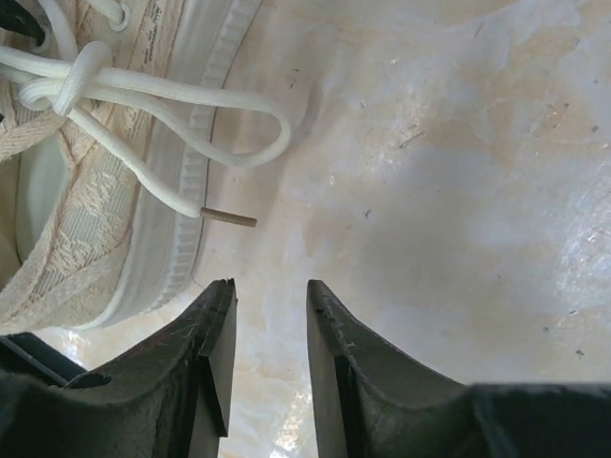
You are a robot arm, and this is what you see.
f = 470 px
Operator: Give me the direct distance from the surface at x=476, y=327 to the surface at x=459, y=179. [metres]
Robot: The distance is about 0.055 metres.
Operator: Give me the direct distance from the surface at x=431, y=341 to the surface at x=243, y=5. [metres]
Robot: The distance is about 0.142 metres.
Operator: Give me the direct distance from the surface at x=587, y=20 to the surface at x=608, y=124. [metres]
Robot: The distance is about 0.031 metres.
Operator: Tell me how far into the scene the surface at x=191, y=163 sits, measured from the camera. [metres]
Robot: I'd estimate 0.186 metres.
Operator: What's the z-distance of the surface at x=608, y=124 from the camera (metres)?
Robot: That's 0.143 metres.
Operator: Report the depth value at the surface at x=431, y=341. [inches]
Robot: Depth: 7.2 inches.
